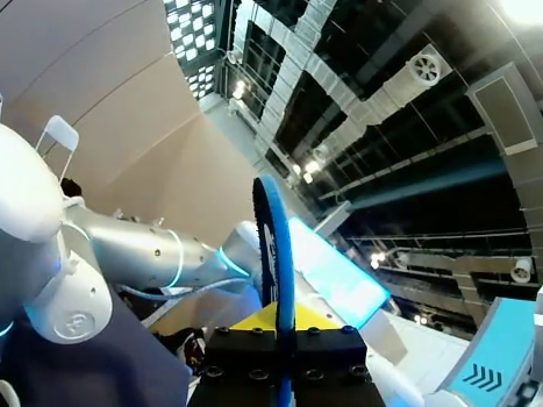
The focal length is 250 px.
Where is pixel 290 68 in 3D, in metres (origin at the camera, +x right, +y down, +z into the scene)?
(0.510, -4.165, 6.733)

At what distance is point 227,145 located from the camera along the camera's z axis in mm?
2480

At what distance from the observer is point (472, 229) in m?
5.063

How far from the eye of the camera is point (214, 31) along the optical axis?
719.4cm

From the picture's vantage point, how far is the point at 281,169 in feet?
35.413

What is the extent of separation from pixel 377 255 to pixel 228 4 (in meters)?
11.290

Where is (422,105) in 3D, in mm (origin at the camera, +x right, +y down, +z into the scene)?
(3526, -2369, 4686)

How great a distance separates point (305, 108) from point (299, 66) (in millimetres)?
1748

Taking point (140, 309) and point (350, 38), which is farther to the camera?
point (350, 38)

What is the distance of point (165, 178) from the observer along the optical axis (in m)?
2.337

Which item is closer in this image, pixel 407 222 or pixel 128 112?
pixel 128 112

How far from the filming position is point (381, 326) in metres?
2.106

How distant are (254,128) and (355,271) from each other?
31.944ft

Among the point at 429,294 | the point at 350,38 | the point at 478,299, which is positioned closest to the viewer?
the point at 350,38

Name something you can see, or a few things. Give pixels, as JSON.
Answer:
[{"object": "insole", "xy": [274, 238]}]

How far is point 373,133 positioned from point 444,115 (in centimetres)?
227.9

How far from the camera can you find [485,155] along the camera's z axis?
12.633 ft

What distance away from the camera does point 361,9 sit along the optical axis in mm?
4068
